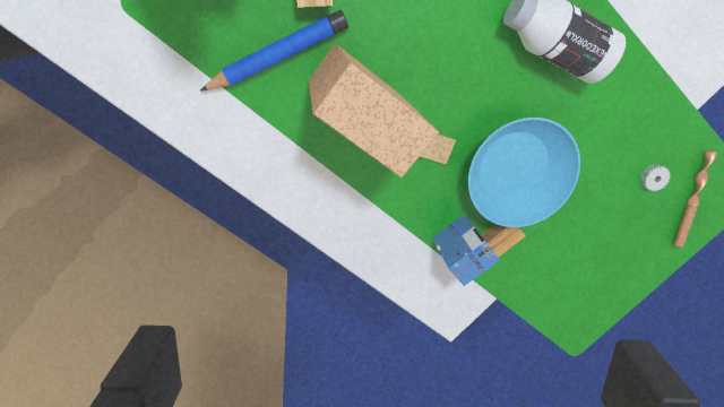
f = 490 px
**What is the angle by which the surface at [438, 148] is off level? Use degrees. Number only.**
0

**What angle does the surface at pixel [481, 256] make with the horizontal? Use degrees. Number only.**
0

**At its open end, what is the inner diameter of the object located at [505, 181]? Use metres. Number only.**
0.11

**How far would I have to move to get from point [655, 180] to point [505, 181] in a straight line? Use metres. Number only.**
0.17

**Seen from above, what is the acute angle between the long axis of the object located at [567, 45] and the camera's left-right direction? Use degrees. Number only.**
25

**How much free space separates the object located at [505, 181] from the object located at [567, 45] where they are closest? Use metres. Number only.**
0.05

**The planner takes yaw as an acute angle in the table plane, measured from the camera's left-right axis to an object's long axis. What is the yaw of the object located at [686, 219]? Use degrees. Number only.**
86

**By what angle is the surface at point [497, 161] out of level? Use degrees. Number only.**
0

